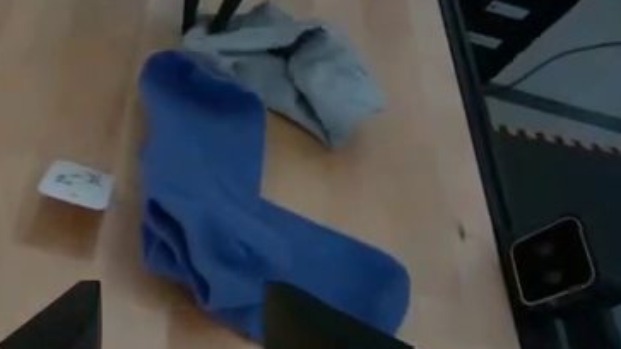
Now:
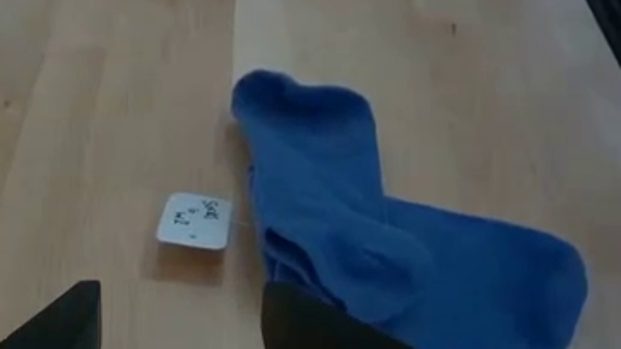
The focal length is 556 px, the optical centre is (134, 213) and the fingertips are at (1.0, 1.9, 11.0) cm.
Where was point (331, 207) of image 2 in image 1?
[212, 195]
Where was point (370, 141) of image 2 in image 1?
[258, 142]
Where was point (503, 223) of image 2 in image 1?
[353, 238]
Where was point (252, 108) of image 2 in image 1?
[156, 86]
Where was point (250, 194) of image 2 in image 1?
[137, 170]
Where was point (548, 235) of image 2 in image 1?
[386, 254]
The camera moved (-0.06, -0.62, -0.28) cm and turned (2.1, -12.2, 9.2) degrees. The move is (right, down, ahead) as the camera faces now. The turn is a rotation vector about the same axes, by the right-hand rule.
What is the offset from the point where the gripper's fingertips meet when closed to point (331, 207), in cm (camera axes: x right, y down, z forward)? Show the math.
Same point in image 1: (212, 195)
Lens distortion: small, but there's too little parallax to triangulate reliably
Estimated depth ~ 28.5 cm
Right of the camera = (x - centre x) * depth / focal length = (331 - 134) * 28.5 / 556 = 10.1 cm
Down from the camera = (y - centre y) * depth / focal length = (207 - 213) * 28.5 / 556 = -0.3 cm
From the fingertips = (right, down, depth) - fingertips = (10.1, -0.3, 28.5) - (1.0, 1.9, 11.0) = (9.1, -2.2, 17.5) cm
Is that point where the fingertips would close? no
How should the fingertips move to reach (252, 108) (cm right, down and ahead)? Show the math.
Same point in image 1: (156, 86)
Lens distortion: small, but there's too little parallax to triangulate reliably
Estimated depth ~ 33.0 cm
Right of the camera = (x - centre x) * depth / focal length = (252 - 134) * 33.0 / 556 = 7.0 cm
Down from the camera = (y - centre y) * depth / focal length = (108 - 213) * 33.0 / 556 = -6.2 cm
From the fingertips = (right, down, depth) - fingertips = (7.0, -6.2, 33.0) - (1.0, 1.9, 11.0) = (6.0, -8.1, 22.0) cm
Is that point where the fingertips would close? no
